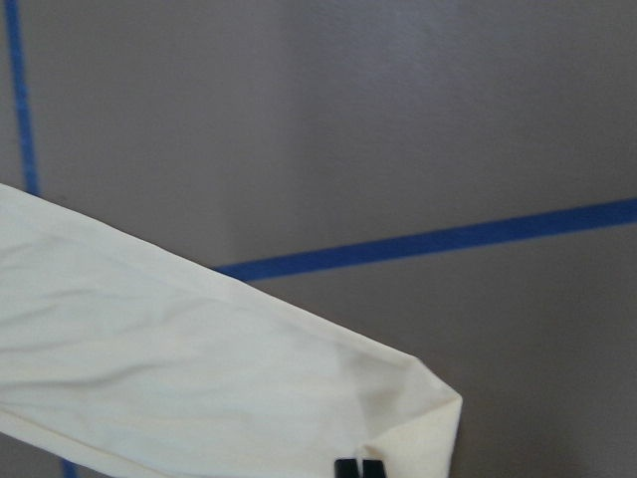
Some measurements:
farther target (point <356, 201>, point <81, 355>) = point <81, 355>
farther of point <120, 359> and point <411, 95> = point <120, 359>
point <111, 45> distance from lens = 11.1 in
